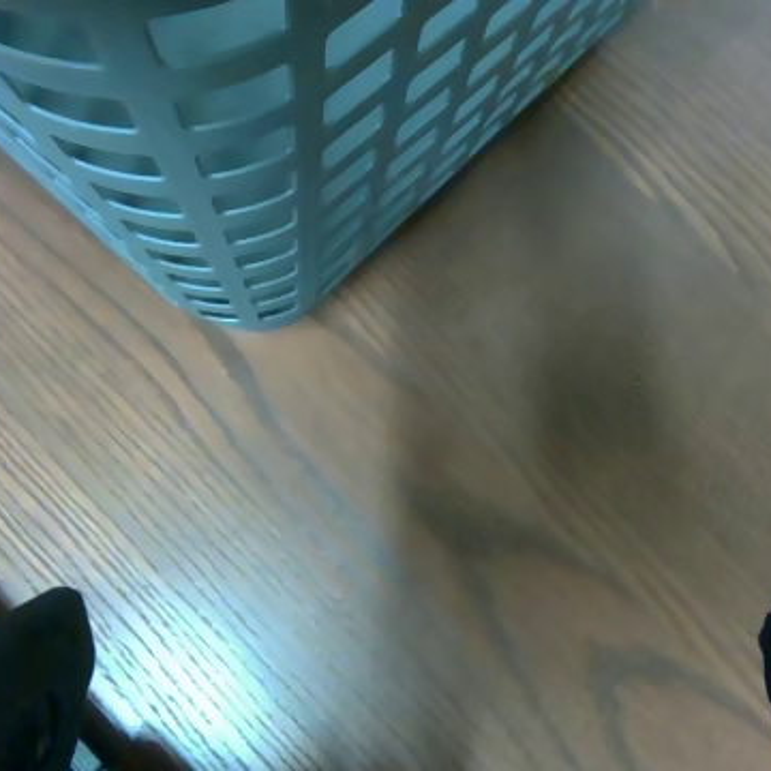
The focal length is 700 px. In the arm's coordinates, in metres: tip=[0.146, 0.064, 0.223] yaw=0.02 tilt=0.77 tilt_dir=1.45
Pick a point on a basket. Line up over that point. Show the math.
Basket: at (238, 129)
Spot straight below the gripper: (351, 613)
Gap right in the image ≈ -0.037 m
Gap up in the image ≈ 0.106 m
Image right, in the arm's axes = (cos(yaw), sin(yaw)) = (cos(0.02), sin(0.02)) = (1.000, 0.020)
Image up, in the arm's axes = (-sin(yaw), cos(yaw)) = (-0.020, 1.000)
Move = gap right · image right + gap up · image up = -0.037 · (1.000, 0.020) + 0.106 · (-0.020, 1.000) = (-0.039, 0.105) m
New position = tip + move = (0.146, 0.064) + (-0.039, 0.105) = (0.107, 0.169) m
Distance to move = √((-0.039)² + 0.105²) = 0.112 m
Lined up before the move (within 0.02 m)? 0.112 ≥ 0.02, so no
